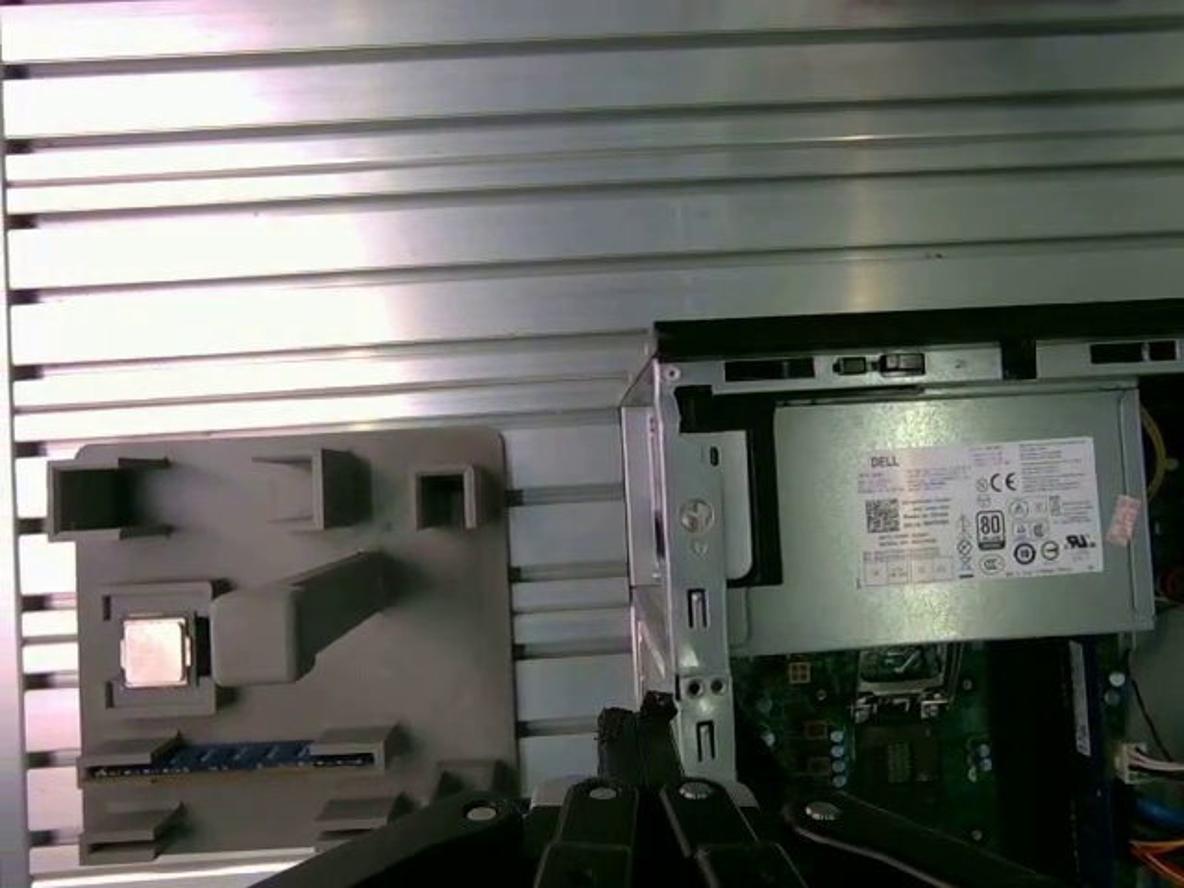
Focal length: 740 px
From the image, the width of the cpu @ (x=158, y=652) is estimated at 1.3 in.
Comparing the power supply @ (x=925, y=557) and the cpu @ (x=158, y=652), the more distant object is the cpu.
